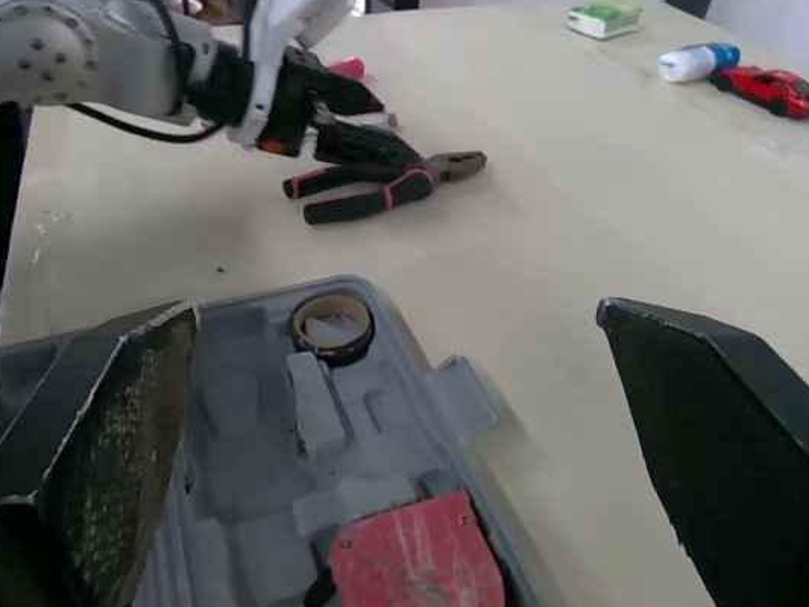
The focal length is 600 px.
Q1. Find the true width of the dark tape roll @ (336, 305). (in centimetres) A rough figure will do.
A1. 5 cm or so.

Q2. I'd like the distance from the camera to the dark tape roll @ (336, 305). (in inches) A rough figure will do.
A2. Estimated at 13 in.

